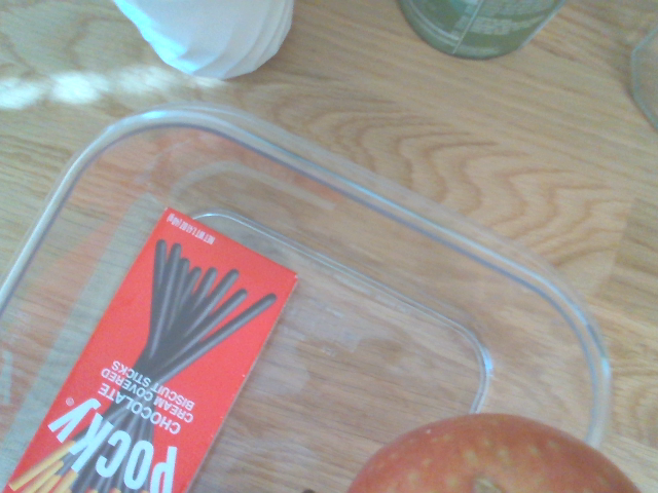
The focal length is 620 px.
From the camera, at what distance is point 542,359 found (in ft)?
0.885

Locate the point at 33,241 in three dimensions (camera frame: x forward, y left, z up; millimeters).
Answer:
(268, 126, 0)

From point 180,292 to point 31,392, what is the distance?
7.8cm

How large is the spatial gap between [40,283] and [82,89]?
0.287ft

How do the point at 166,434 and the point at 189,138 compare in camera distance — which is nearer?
the point at 166,434

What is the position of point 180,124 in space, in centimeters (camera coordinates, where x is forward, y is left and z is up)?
(27.7, 6.6, 5.2)

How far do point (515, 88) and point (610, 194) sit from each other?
0.064 m

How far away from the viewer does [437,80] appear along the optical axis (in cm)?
28.6

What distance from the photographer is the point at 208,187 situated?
0.899 ft

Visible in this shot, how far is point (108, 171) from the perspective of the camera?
274 millimetres

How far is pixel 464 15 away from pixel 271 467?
0.201 metres

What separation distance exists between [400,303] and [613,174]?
0.113 metres

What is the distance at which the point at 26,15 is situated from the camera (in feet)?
0.926

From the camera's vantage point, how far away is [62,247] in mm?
268

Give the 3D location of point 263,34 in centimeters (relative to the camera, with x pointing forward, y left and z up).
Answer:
(25.6, 2.7, 8.4)

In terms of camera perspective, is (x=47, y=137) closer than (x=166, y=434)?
No

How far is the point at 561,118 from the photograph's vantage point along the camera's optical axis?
0.285 metres

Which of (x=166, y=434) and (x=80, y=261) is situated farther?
(x=80, y=261)

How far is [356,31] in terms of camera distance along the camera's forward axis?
0.287m

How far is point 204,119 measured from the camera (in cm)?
27.8

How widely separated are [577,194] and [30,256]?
9.42 inches
